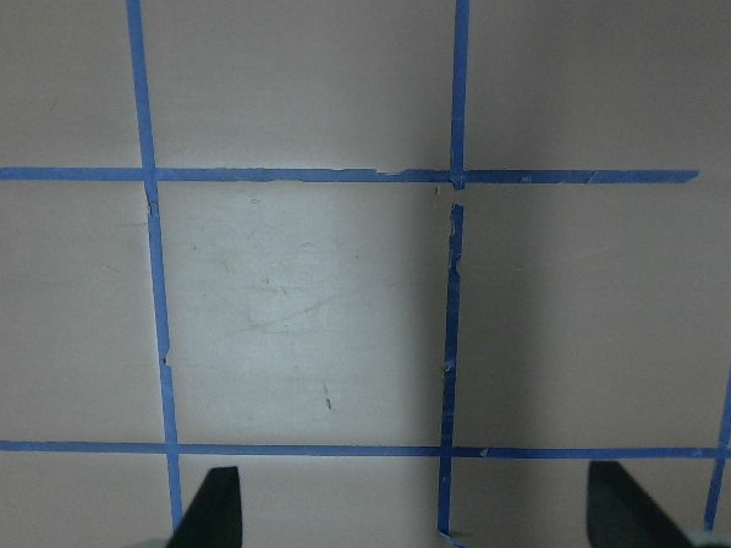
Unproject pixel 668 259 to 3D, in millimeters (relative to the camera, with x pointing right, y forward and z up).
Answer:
(243, 455, 11)

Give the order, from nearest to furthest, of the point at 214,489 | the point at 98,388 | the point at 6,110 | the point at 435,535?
the point at 214,489, the point at 6,110, the point at 98,388, the point at 435,535

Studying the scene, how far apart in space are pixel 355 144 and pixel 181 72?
0.460 ft

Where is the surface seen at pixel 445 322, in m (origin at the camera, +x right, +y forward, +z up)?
(0.066, 0.471, -0.040)

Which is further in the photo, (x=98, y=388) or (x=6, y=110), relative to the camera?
(x=98, y=388)

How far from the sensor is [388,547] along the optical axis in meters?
0.524

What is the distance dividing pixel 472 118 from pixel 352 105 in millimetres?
91

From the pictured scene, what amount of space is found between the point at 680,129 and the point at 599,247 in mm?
106

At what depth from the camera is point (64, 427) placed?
49.8cm

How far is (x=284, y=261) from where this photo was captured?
45.9 centimetres

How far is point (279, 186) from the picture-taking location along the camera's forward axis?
0.445m

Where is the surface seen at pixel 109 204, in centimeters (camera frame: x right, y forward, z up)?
(-20.3, 45.0, 5.5)

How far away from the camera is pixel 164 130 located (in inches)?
17.15

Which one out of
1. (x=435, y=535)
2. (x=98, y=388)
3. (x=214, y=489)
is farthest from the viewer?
(x=435, y=535)

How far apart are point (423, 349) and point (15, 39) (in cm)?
39.5

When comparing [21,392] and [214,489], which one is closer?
[214,489]

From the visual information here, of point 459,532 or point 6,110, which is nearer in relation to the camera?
point 6,110

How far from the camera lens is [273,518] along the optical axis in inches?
20.40

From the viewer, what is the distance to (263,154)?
439 millimetres

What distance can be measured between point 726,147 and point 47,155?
52.5cm

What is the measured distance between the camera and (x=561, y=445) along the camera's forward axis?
497mm

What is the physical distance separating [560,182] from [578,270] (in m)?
0.074

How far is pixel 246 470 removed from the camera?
1.663 ft
